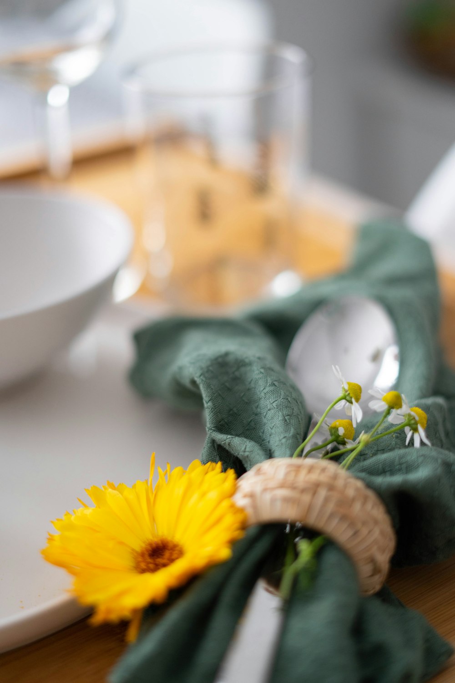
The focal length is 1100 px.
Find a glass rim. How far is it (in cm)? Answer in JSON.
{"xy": [214, 48], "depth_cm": 49.3}
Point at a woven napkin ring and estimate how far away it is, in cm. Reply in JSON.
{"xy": [322, 509], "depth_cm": 28.5}
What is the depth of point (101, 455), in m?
0.368
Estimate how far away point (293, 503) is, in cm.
28.5
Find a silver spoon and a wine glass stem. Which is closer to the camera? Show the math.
Silver spoon: at (344, 348), depth: about 38.3 cm
Wine glass stem: at (58, 132), depth: about 51.3 cm
Depths: 38.3 < 51.3
Closer: silver spoon
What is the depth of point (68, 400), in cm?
40.1
